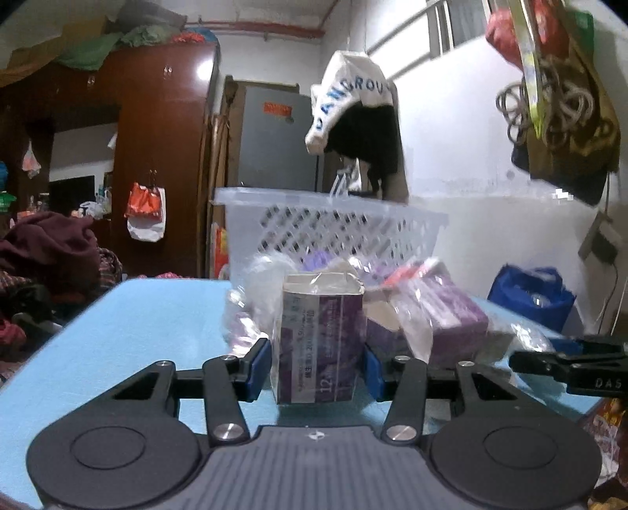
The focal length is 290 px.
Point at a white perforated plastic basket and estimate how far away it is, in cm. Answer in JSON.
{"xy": [295, 224], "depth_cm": 28.8}
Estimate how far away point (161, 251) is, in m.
2.190
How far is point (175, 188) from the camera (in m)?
2.112
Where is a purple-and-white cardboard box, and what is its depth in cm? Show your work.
Pixel: (317, 353)
Edge pixels: (279, 338), (364, 338)
Size in the image = 364 - 279 = 85 px
True size: about 4.0 cm
Depth = focal length * true size / size in the image = 290 * 4.0 / 85 = 13.6 cm
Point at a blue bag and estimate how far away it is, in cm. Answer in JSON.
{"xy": [535, 294], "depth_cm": 63.7}
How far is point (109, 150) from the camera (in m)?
2.187
